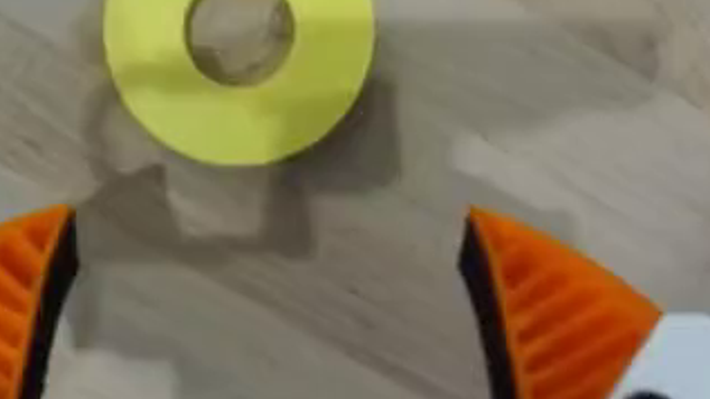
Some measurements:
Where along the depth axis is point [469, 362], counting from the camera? Point [469, 362] sits about 311 millimeters away.
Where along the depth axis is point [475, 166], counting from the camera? Point [475, 166] sits about 302 millimeters away.
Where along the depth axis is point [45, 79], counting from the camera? Point [45, 79] sits about 275 millimeters away.
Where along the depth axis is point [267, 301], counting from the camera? Point [267, 301] sits about 297 millimeters away.
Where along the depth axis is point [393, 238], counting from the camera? Point [393, 238] sits about 301 millimeters away.
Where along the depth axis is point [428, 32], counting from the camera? Point [428, 32] sits about 292 millimeters away.
